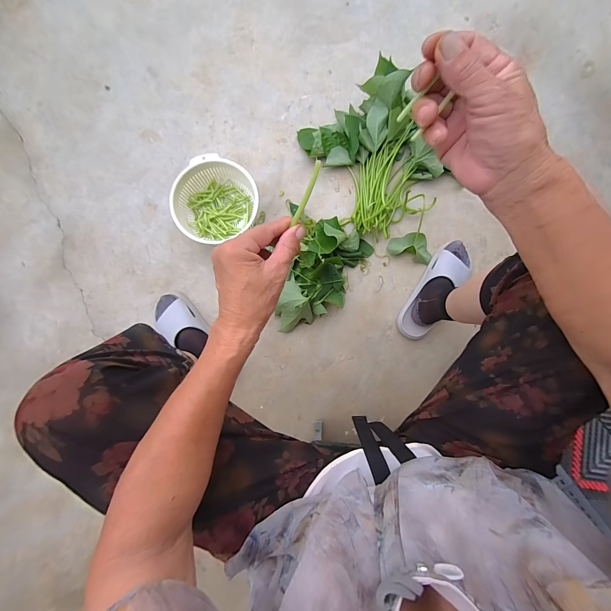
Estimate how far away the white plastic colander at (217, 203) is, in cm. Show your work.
Edge pixels: (213, 153), (213, 245)
True size ~ 23.6 cm
Size in the image = 245 - 153 = 92 px
Focal length ~ 280 px
Distance from the camera = focal length * true size / size in the image = 280 * 23.6 / 92 = 71.8 cm
